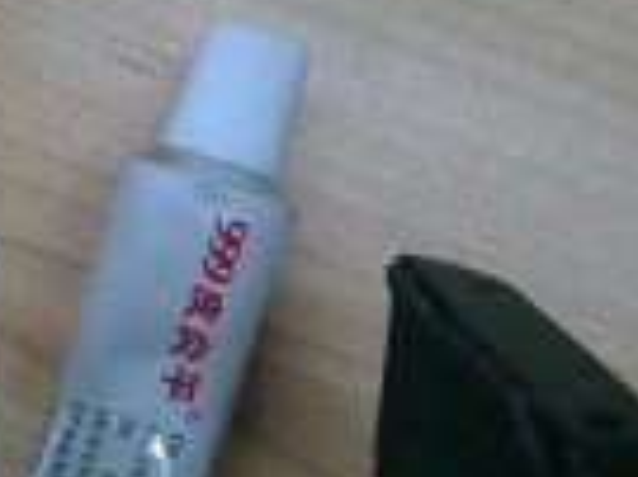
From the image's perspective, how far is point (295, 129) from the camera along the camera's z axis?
0.139 metres

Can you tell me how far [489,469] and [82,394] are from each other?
5.1cm

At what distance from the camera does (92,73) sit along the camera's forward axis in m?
0.136

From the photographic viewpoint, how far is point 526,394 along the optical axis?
3.11 inches

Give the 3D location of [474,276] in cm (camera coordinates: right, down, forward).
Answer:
(1.3, 0.3, 9.9)

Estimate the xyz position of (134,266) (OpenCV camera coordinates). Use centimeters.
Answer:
(-2.1, 0.3, 11.6)

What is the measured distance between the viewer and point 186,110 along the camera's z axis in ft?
0.411

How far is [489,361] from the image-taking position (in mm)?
84

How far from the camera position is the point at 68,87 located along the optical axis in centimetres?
13.6

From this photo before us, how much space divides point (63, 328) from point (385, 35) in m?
0.058

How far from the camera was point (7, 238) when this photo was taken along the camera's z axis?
13.4 cm

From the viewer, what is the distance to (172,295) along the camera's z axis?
0.382 ft

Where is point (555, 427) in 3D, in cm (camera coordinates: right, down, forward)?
(1.6, 1.3, 7.5)

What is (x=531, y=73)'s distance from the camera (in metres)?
0.143
